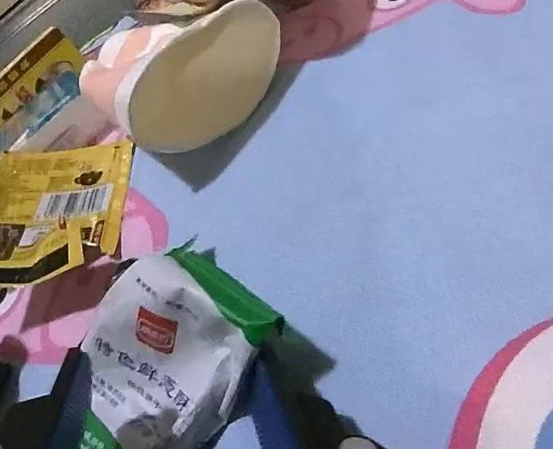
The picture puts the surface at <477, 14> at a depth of 177 mm.
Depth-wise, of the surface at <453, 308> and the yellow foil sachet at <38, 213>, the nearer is the surface at <453, 308>.
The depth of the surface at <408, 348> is 114 mm.
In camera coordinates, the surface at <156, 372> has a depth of 122 mm.
